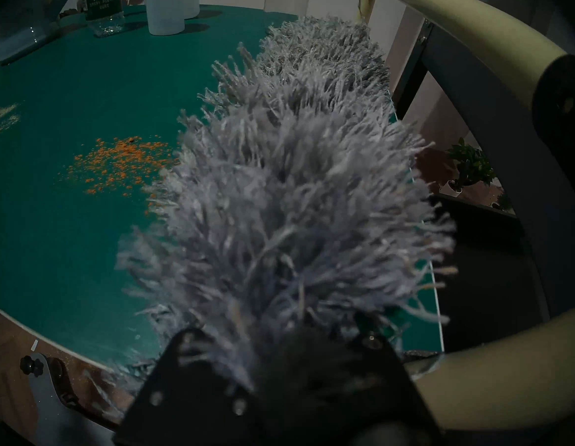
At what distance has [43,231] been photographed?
0.109 m

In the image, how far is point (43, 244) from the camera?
0.346ft

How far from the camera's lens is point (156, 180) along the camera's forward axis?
0.141 meters

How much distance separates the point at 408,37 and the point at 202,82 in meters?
1.507

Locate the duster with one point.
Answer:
[291, 191]

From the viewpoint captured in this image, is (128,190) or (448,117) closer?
(128,190)

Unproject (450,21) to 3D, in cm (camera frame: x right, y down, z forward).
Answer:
(9.5, -11.5, 11.0)

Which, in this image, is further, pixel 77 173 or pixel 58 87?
pixel 58 87

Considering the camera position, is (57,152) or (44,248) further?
(57,152)

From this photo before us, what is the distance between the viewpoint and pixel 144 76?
0.214 metres

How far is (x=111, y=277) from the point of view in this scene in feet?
0.342

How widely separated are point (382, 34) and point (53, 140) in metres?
1.410

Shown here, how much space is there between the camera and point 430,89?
139.4 cm

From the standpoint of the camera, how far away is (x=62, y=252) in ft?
0.347

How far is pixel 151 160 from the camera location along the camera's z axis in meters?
0.150

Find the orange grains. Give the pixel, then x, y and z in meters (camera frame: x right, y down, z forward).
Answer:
[120, 165], at (-0.109, -0.038, 0.144)

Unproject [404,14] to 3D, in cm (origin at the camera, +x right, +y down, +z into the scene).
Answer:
(61.8, -108.0, 105.2)

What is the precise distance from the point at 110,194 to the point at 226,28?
13.32 inches

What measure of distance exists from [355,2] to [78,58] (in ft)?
4.066
